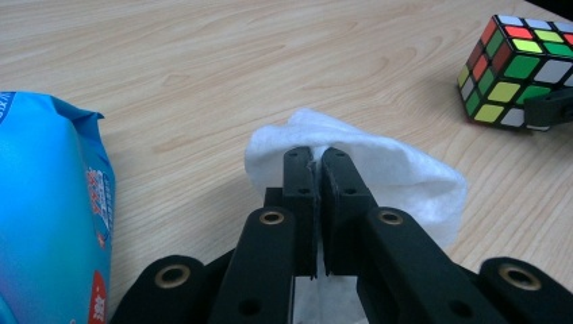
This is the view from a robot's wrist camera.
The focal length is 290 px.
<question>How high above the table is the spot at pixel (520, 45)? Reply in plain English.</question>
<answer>Its height is 0.060 meters.</answer>
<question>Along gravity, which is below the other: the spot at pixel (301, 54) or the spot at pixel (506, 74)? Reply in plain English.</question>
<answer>The spot at pixel (301, 54) is lower.</answer>
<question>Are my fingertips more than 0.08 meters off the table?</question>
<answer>No</answer>
